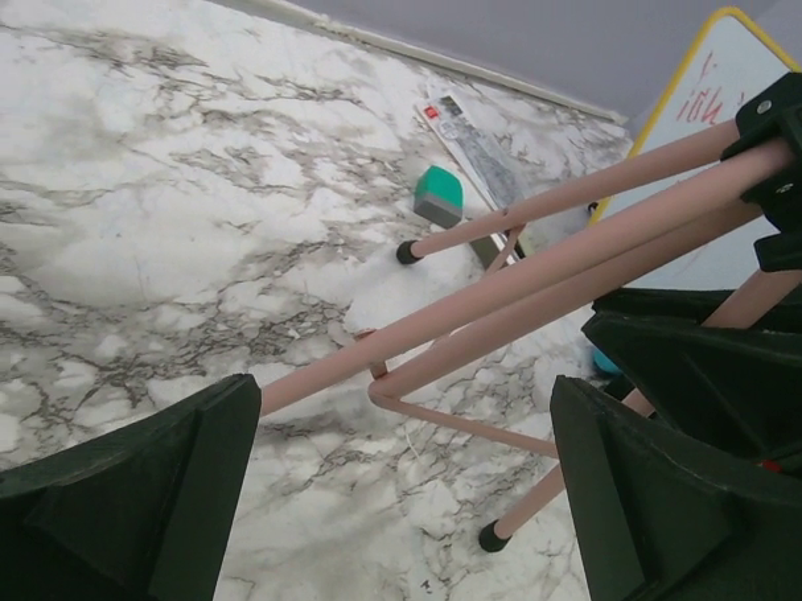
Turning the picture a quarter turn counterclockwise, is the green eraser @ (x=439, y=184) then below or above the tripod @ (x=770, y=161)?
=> below
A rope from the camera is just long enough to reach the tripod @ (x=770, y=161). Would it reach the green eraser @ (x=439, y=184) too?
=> no
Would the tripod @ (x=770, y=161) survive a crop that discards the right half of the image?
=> no
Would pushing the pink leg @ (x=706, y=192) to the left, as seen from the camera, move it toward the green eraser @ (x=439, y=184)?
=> yes
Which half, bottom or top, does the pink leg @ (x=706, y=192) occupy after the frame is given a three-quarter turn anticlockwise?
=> bottom
